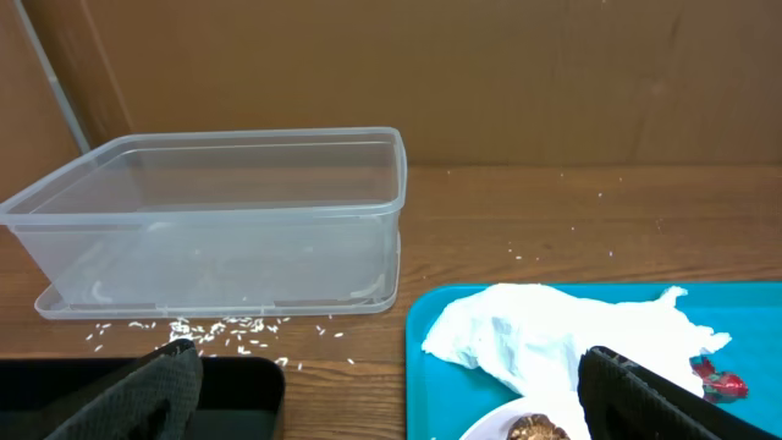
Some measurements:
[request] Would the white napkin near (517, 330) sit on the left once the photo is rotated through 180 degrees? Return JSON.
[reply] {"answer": "yes"}
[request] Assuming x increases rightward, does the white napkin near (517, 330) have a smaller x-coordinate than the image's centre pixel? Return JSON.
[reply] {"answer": "no"}
